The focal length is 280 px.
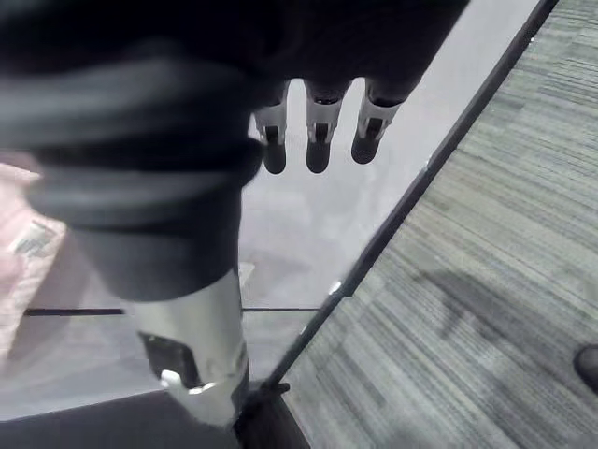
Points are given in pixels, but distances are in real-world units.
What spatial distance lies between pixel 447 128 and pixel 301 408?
2.667 feet

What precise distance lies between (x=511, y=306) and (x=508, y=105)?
1.471 ft

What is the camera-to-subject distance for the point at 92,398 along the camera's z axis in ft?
1.505

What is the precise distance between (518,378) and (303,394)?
1.707ft

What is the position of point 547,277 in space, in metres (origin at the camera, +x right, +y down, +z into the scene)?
(0.480, 0.079, 0.524)

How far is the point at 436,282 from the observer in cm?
64.8

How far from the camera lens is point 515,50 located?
0.619 meters

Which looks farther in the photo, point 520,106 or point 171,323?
point 520,106

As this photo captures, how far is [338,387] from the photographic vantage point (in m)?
0.741

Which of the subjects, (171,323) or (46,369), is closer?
(171,323)

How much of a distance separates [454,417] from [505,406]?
0.097 metres

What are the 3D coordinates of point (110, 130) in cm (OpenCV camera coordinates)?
(-2.7, -1.6, 4.3)

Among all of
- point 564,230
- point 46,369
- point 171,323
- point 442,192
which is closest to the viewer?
point 171,323

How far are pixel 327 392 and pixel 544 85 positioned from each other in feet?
2.902

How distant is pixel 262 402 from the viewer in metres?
0.825

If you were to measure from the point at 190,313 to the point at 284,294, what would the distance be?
0.554m

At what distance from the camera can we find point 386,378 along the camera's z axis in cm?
66.8

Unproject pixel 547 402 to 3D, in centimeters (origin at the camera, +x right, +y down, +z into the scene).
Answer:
(44.7, 29.2, 48.0)

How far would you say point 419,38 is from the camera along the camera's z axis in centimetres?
6.3

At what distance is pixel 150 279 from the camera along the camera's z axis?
57mm

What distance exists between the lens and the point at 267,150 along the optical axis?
0.155 metres

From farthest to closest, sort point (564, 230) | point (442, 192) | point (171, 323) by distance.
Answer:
point (442, 192), point (564, 230), point (171, 323)

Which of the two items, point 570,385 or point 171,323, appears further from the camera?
point 570,385
